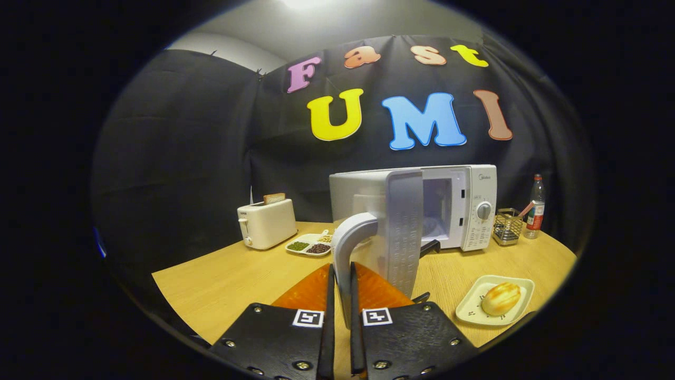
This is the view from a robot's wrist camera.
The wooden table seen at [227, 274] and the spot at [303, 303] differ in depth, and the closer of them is the spot at [303, 303].
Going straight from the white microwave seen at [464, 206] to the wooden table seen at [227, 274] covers 0.620 m.
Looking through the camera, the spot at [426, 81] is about 0.564 m away.
